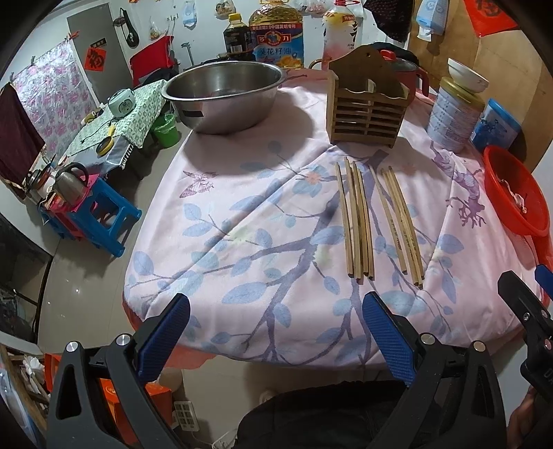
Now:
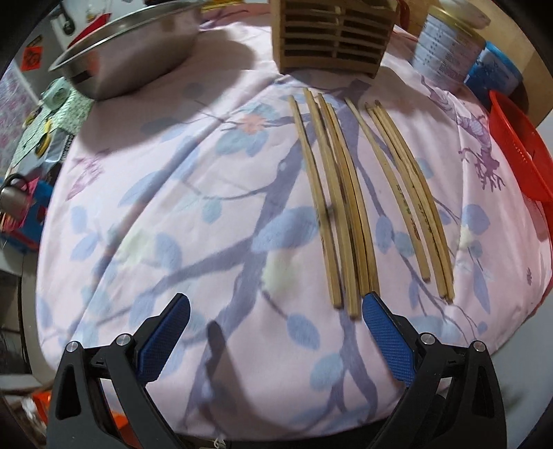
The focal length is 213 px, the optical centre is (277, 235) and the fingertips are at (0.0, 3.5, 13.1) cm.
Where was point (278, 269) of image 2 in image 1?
[322, 253]
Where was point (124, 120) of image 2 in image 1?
[225, 155]
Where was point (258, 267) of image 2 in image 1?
[312, 251]
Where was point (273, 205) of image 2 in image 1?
[322, 223]
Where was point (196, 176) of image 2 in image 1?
[281, 203]
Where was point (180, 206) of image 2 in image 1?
[272, 216]
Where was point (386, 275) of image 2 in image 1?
[378, 265]
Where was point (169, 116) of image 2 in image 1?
[261, 162]
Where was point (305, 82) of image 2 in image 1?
[345, 151]
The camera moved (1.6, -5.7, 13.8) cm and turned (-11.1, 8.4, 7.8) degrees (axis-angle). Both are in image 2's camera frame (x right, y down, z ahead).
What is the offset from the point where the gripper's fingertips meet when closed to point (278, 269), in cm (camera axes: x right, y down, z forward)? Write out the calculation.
Same point in image 1: (322, 253)
Lens distortion: small
With the camera's turn undone = (322, 253) rotated by (11.1, -8.4, -7.8) degrees = (289, 208)
Disparity in y = 208 − 269 = -61 px
Pixels from centre = 208 − 235 = -27 px
Depth = (focal length × move down − pixels from centre × move ahead) / disparity = (213 × (-5.7) − (-27) × 13.8) / (-61) = (-1214.1 − (-372.6)) / (-61) = -841.5 / (-61) = 13.8 cm
Right of the camera = (x − centre x) × depth / focal length = (278 − 277) × 13.8 / 213 = 0.1 cm
Down from the camera = (y − centre y) × depth / focal length = (269 − 235) × 13.8 / 213 = 2.2 cm
From the fingertips = (right, down, depth) − fingertips = (0.1, 2.2, 13.8) − (0.0, 3.5, 13.1) = (0.1, -1.3, 0.7) cm
Between the fingers? maybe
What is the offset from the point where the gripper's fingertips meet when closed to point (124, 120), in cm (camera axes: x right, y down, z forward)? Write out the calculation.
Same point in image 1: (225, 155)
Lens distortion: too large to triangulate
Depth by eye ≈ 18.3 cm
Right of the camera ≈ -19.0 cm
Down from the camera ≈ -14.2 cm
From the fingertips = (right, down, depth) − fingertips = (-19.0, -14.2, 18.3) − (0.0, 3.5, 13.1) = (-19.0, -17.7, 5.2) cm
Between the fingers? no
